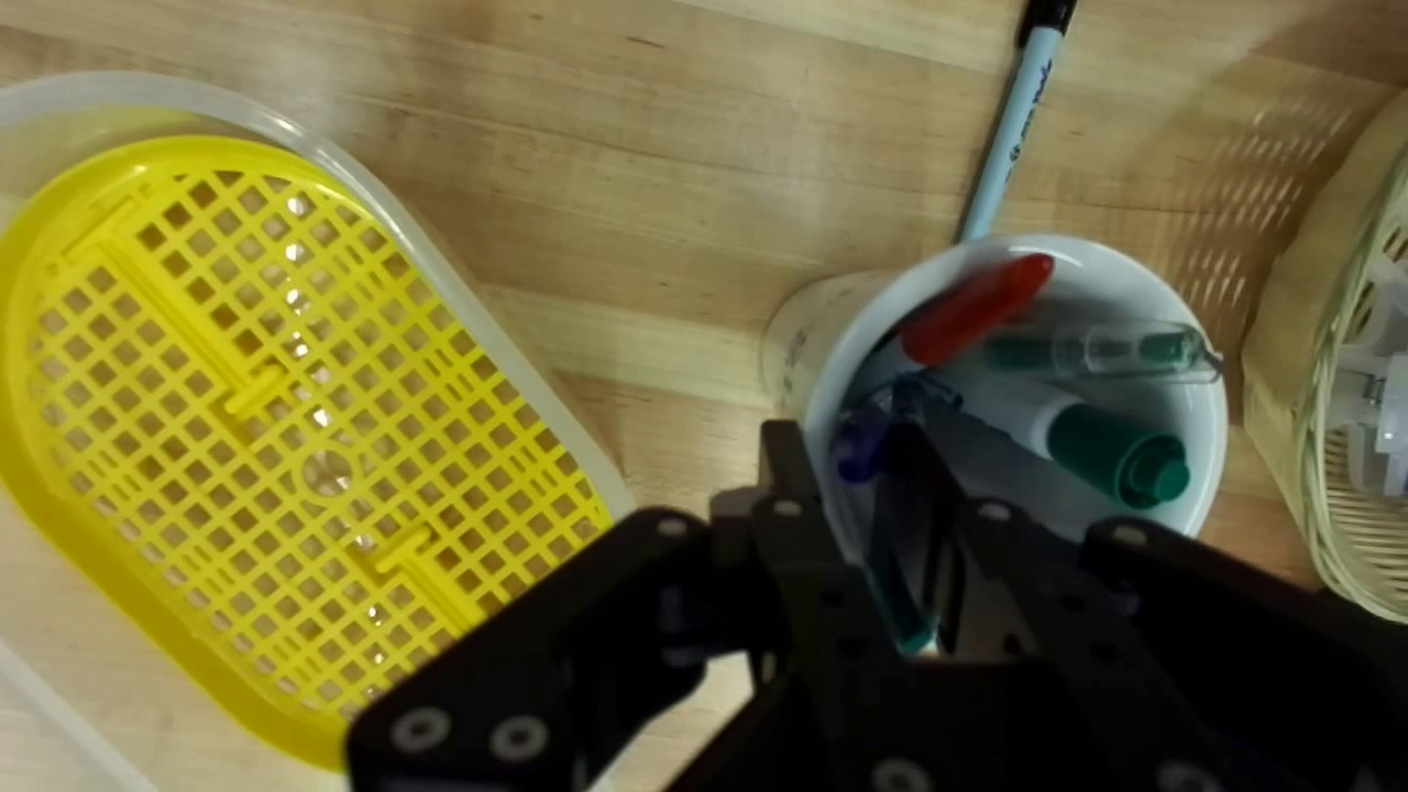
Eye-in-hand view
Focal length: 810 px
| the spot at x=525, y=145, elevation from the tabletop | 0 millimetres |
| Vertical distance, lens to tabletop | 291 millimetres |
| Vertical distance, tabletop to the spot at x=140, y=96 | 66 millimetres |
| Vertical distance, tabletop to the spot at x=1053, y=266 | 132 millimetres |
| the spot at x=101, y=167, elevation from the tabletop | 21 millimetres |
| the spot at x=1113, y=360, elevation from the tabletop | 135 millimetres |
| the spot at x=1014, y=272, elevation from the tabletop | 133 millimetres |
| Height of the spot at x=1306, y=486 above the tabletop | 66 millimetres |
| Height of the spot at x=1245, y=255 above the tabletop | 0 millimetres |
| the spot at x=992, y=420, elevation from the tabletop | 110 millimetres |
